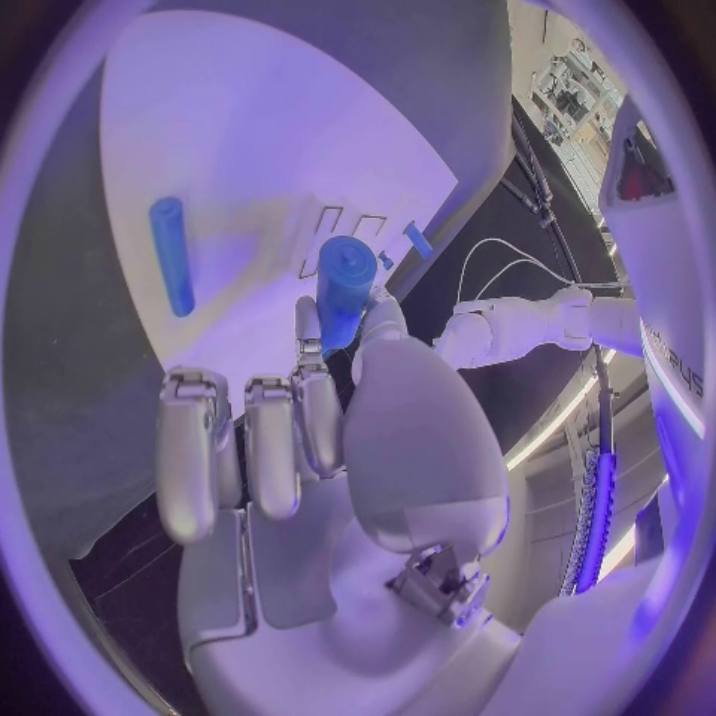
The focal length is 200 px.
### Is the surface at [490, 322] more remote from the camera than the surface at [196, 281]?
yes

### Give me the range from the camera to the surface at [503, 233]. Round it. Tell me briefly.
52 centimeters or so.

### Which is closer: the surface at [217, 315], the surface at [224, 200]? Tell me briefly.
Closer: the surface at [224, 200]

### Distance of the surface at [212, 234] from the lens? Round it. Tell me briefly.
8 centimeters or so.

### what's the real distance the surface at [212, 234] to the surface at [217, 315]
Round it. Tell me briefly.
Best guess: 6 centimeters.

